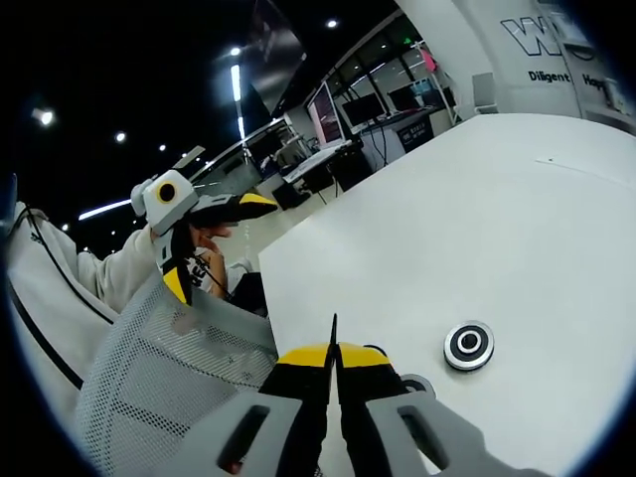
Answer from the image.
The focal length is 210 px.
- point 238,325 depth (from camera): 27 cm.
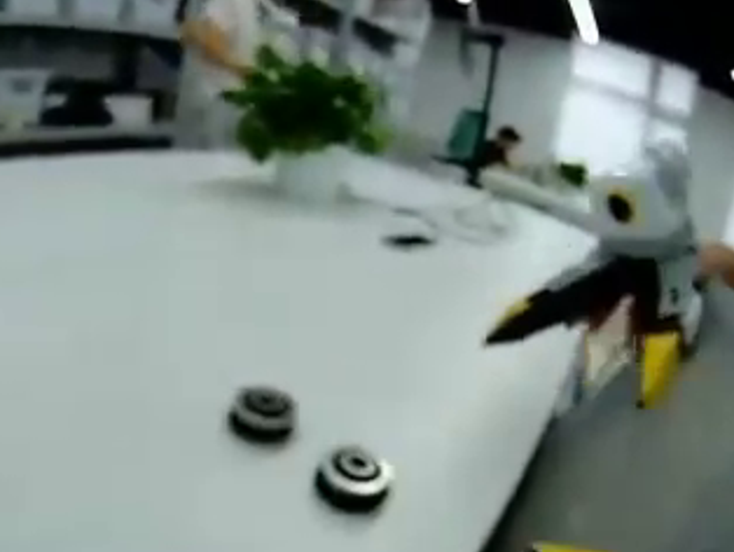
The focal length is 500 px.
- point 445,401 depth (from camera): 40 cm.
